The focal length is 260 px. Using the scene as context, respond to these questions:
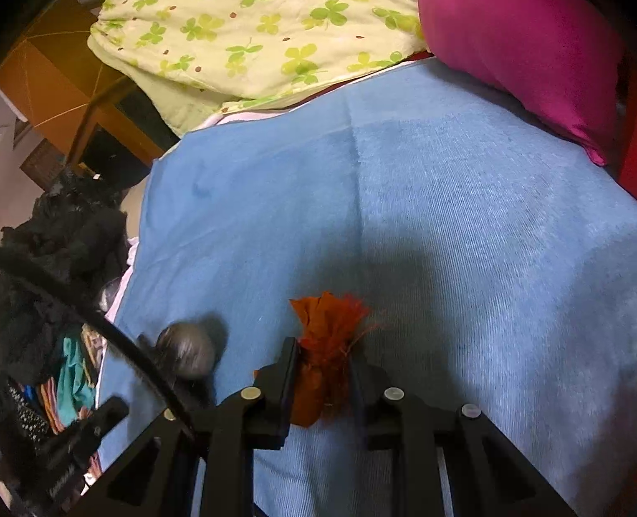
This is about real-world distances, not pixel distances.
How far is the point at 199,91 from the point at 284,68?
37.2 cm

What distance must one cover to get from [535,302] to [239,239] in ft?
0.864

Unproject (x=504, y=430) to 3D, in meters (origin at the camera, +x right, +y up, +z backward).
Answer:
(0.086, -0.077, -0.073)

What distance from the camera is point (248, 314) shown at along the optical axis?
198 mm

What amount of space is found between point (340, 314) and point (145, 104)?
1.071m

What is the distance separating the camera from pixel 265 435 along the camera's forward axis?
63mm

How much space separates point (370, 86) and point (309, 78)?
22.4 cm

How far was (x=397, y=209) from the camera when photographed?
6.68 inches

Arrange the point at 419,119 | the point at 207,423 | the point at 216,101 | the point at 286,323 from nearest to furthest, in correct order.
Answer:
the point at 207,423, the point at 286,323, the point at 419,119, the point at 216,101

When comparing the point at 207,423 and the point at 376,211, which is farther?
the point at 376,211

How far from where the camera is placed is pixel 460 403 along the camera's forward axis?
9.2 cm

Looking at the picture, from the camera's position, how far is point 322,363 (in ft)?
0.340

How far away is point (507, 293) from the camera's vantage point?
4.17 inches

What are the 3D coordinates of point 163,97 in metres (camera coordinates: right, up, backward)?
(-0.559, 0.598, -0.664)

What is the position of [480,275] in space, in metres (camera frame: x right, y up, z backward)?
(0.088, -0.008, -0.119)

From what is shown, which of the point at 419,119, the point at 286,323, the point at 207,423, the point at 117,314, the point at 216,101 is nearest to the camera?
the point at 207,423

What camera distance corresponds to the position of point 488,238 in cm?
12.6

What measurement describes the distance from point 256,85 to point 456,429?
0.699 meters

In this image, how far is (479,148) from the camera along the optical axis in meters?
0.164

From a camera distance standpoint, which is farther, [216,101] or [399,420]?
[216,101]

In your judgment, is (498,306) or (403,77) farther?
(403,77)

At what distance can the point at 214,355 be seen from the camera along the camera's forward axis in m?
0.181

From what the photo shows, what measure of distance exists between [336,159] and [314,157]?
0.037 meters
